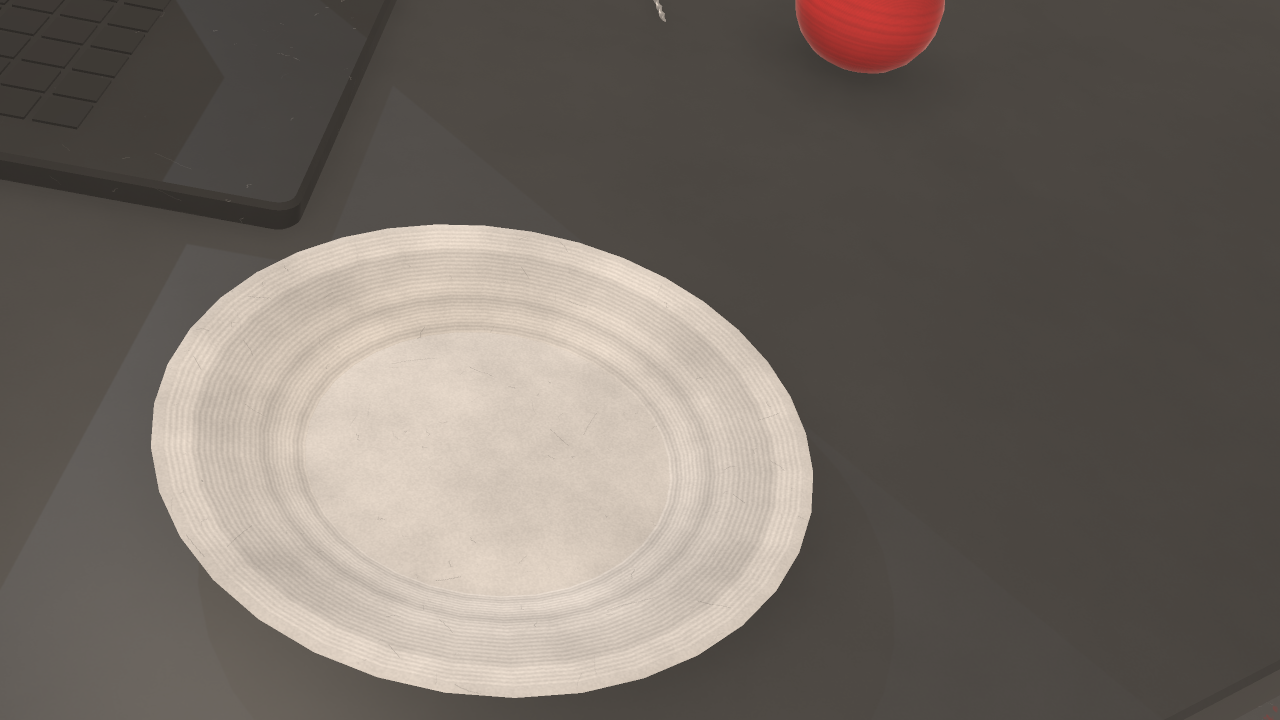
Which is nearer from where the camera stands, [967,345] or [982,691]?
[982,691]

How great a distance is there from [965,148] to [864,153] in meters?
0.055

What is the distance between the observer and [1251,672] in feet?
1.336

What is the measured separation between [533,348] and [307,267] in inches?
3.13

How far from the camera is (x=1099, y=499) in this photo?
454 millimetres

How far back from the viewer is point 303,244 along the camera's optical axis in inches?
18.77

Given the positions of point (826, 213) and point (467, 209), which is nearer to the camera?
point (467, 209)

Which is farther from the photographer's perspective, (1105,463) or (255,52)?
(255,52)

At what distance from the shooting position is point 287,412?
404 millimetres

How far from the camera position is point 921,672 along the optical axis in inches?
15.10

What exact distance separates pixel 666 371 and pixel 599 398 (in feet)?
0.083

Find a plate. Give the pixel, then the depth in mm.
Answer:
(482, 460), 408 mm

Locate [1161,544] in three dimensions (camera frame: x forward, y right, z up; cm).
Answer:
(44.3, 17.3, -6.1)

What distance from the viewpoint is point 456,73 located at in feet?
1.920

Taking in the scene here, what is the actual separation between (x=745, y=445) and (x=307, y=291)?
151 millimetres

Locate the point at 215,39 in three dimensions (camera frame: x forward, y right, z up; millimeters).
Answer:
(546, -174, 132)

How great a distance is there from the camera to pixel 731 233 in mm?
532

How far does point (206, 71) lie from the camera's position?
20.76 inches
